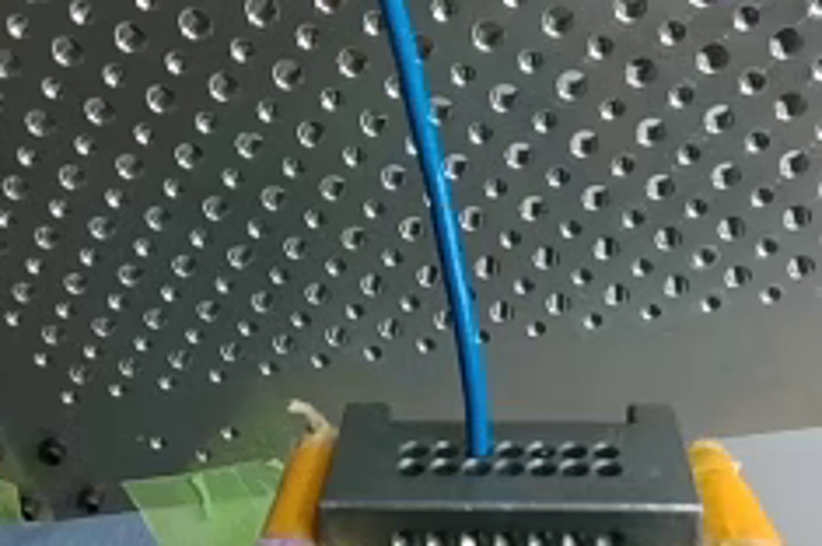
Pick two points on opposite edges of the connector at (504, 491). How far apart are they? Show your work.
True span ≈ 4.0 cm
Edge pixels: (323, 491), (697, 491)
Span in pixels = 697 - 323 = 374 px
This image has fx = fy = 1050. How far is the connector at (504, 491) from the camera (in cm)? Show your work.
Distance from the camera = focal length * true span / span in pixels = 1050 * 4.0 / 374 = 11.2 cm
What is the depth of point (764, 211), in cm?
33.0
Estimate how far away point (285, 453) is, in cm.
41.5
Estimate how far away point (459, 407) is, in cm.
39.5
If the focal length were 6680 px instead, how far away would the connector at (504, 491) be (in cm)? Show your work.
Distance from the camera = focal length * true span / span in pixels = 6680 * 4.0 / 374 = 71.4 cm
